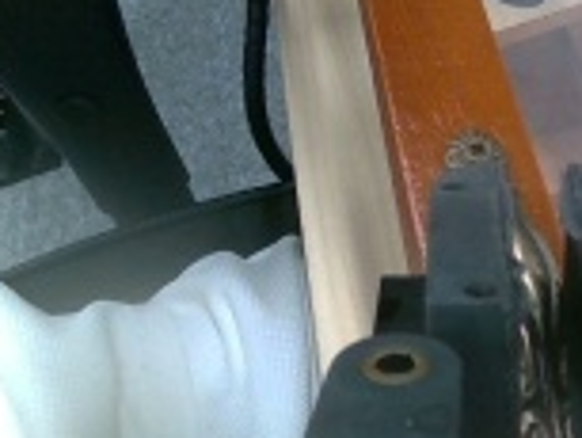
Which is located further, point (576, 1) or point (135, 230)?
point (135, 230)

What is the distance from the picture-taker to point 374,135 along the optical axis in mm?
317

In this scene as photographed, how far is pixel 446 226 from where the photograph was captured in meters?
0.09

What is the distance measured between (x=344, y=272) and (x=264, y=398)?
0.09 metres

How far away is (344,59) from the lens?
0.35 metres

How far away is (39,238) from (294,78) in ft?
3.84

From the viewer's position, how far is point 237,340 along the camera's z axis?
14.88 inches

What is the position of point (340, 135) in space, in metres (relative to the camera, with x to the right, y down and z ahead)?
(0.020, -0.033, 0.324)

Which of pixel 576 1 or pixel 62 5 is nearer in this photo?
pixel 576 1

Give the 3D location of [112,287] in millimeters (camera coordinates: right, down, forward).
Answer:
(-101, 40, 520)

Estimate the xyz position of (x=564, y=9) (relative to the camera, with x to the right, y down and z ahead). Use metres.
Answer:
(0.062, -0.047, 0.178)

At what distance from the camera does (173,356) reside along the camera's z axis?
38.1 cm

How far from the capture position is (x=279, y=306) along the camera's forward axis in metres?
0.38

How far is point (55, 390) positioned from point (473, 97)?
0.25 metres

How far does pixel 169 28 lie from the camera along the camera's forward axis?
160.6 cm

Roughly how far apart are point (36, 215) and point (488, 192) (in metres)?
1.45

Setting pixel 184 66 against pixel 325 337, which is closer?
pixel 325 337

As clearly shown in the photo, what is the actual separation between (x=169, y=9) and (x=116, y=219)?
3.689 ft

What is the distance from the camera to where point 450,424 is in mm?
63

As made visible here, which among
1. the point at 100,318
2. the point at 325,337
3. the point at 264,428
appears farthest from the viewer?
the point at 100,318

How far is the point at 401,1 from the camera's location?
166 mm

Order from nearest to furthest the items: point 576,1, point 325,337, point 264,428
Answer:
point 576,1 → point 325,337 → point 264,428

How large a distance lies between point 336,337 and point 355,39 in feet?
0.45
